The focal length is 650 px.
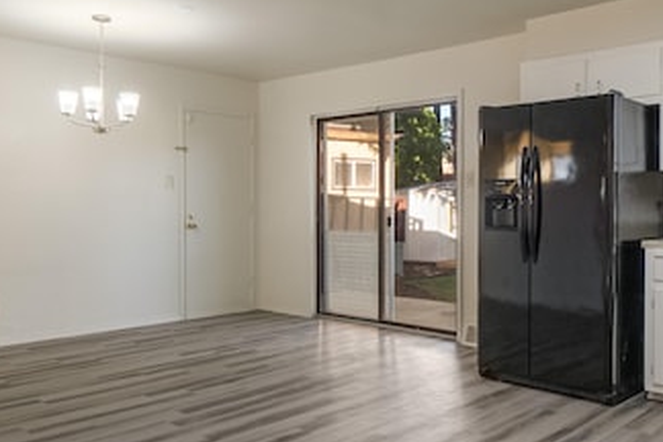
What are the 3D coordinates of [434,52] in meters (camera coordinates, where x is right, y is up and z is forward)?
(0.91, 1.47, 5.57)

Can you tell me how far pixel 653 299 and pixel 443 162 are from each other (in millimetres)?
2463

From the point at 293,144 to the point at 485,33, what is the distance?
2624 millimetres

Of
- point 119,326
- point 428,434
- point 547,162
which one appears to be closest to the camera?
point 428,434

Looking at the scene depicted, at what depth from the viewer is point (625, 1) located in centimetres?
400

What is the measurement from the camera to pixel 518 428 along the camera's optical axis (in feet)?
10.6

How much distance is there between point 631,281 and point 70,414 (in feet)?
10.7

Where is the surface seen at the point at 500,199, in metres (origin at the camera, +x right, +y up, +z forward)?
(1.11, 0.14, 4.12)

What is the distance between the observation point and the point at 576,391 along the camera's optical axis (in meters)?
3.70

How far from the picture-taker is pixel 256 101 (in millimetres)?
7323

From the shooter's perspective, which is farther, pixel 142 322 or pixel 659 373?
pixel 142 322

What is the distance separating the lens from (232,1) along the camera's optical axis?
438cm

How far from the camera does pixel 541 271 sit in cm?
388

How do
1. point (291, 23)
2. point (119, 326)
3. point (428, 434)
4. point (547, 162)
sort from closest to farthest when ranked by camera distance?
point (428, 434)
point (547, 162)
point (291, 23)
point (119, 326)

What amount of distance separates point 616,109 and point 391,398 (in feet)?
6.97

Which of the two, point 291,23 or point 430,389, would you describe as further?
point 291,23

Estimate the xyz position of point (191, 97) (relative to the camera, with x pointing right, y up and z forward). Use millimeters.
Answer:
(-1377, 1243, 6700)

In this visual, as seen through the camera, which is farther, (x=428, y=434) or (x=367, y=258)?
(x=367, y=258)

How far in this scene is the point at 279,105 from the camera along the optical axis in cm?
712

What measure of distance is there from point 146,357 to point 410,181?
2721 millimetres

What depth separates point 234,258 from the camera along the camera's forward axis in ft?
23.3

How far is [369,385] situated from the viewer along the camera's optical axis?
13.5ft

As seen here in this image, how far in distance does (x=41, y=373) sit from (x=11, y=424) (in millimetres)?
1098
